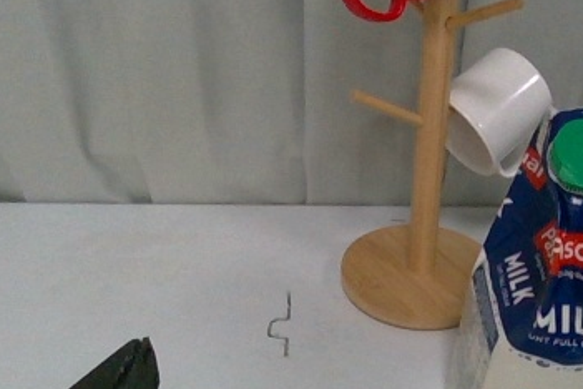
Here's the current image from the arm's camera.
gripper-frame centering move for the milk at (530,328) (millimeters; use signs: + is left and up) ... -72, -131
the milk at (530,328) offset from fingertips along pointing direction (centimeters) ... 15.8
